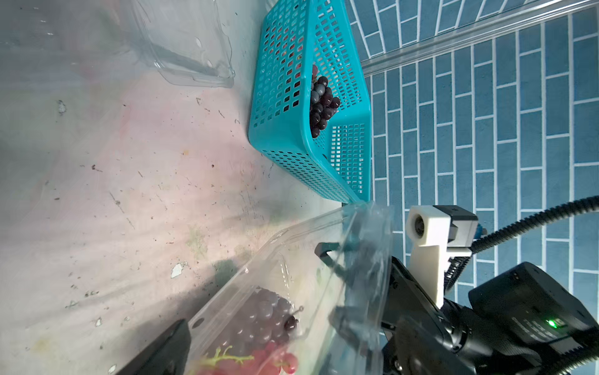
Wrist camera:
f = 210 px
<question>How far ahead of your fingertips is the teal basket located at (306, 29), counting only the way the gripper faces?</question>
<answer>Something like 20.1cm.</answer>
<question>Is the teal basket left or right of the robot hand?</question>
<answer>Looks like right.</answer>
<question>In the wrist-mounted camera's frame, is an up or a down shift needed to point at the teal basket?</question>
<answer>Head up to aim at the teal basket.</answer>
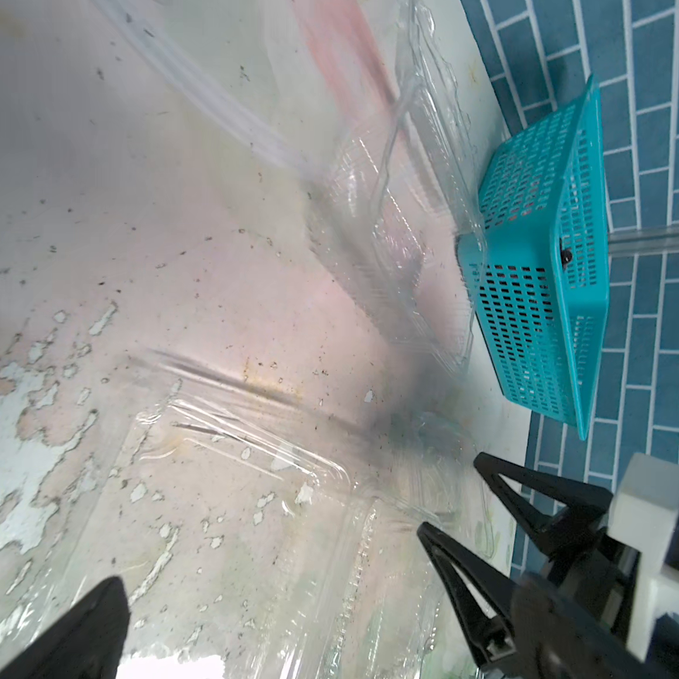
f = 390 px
<question>How far ahead of your fingertips is the teal basket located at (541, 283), counting only the way the gripper faces?</question>
<answer>Something like 30.5cm.</answer>
<question>Is the teal basket left or right of the robot hand?</question>
<answer>Looks like right.</answer>
